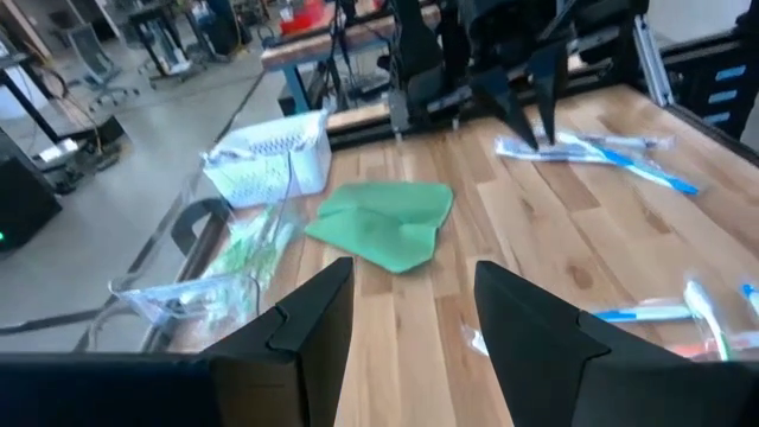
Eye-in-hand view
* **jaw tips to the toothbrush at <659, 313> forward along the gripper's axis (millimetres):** 189
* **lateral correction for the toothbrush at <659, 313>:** right
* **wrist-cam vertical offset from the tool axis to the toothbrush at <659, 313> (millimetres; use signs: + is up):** -139
